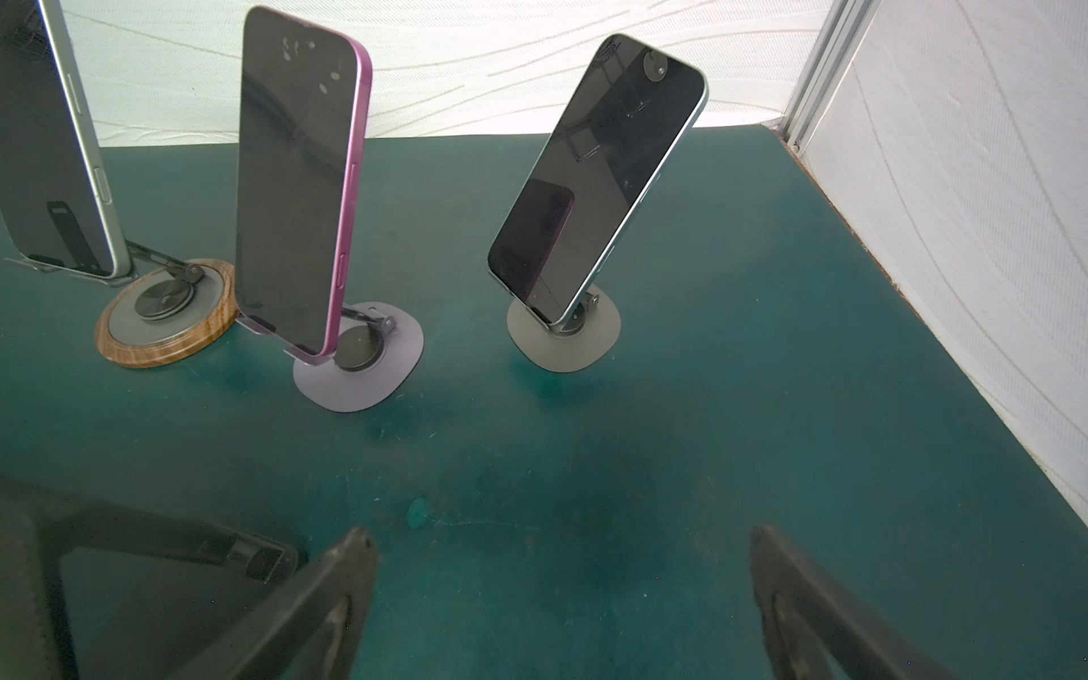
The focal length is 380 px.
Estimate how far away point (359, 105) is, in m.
0.167
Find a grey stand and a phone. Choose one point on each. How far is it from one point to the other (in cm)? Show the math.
Grey stand: pixel (564, 350), depth ≈ 28.1 cm
Phone: pixel (636, 102), depth ≈ 20.3 cm
Gap in the image plane ≈ 13.2 cm
Depth gap = 28.1 - 20.3 = 7.8 cm
Total distance = √(gap in the image plane² + depth gap²) = √(13.2² + 7.8²) = 15.3 cm
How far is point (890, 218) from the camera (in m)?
0.391
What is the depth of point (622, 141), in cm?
20.7
